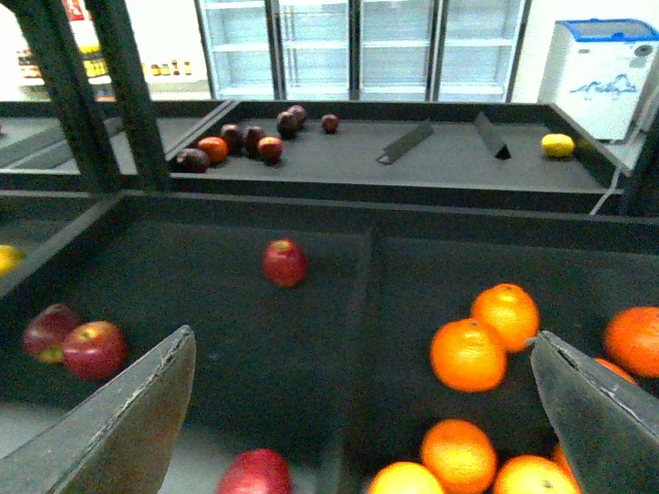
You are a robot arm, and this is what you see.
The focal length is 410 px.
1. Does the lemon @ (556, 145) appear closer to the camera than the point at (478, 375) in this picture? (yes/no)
no
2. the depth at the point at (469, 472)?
around 412mm
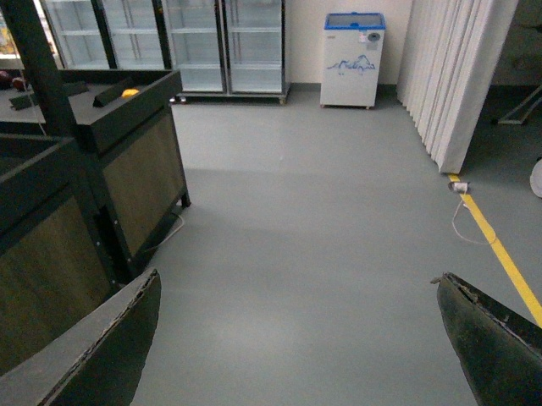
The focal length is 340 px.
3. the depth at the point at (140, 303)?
around 84mm
